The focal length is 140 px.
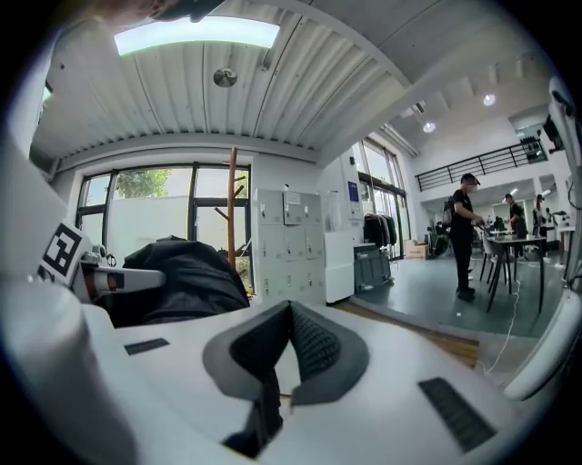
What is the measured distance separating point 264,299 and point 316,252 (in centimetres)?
90.2

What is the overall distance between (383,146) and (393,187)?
2036mm

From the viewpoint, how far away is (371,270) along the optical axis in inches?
87.83

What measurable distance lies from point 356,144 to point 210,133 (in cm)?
427.9

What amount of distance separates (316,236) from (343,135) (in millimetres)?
1622

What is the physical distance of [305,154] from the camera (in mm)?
2360

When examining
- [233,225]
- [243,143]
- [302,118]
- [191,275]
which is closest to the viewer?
[191,275]

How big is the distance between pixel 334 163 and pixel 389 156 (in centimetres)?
439.9

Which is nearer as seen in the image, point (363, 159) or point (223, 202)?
point (223, 202)

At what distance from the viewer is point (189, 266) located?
0.17 m

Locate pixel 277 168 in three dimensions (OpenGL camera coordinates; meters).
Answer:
(-0.251, 1.104, -2.224)

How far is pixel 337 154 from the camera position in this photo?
7.118 ft

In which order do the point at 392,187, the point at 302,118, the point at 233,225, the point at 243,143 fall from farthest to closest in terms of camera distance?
the point at 392,187
the point at 243,143
the point at 302,118
the point at 233,225

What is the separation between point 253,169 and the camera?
203.7 centimetres

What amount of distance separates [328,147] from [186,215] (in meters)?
2.62

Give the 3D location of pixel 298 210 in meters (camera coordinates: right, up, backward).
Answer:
(0.082, 0.288, -1.757)

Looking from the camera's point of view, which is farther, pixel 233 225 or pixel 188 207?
pixel 188 207

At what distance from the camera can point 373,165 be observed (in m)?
4.07

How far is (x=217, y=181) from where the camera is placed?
6.768ft

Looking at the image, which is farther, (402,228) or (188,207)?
(402,228)

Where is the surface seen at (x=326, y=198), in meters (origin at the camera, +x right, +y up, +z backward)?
(0.548, 0.542, -2.106)

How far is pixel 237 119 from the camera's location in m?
1.53

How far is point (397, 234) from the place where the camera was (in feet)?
14.30
